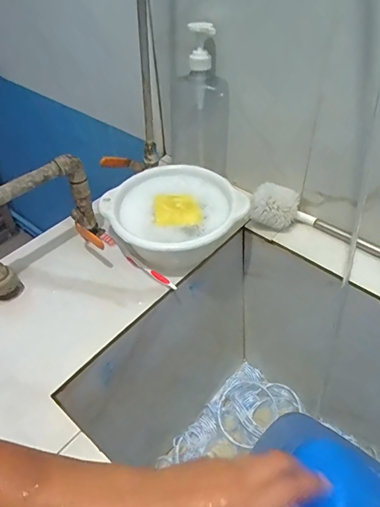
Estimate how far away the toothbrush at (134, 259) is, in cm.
65.2
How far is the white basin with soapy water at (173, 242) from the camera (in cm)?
66.2
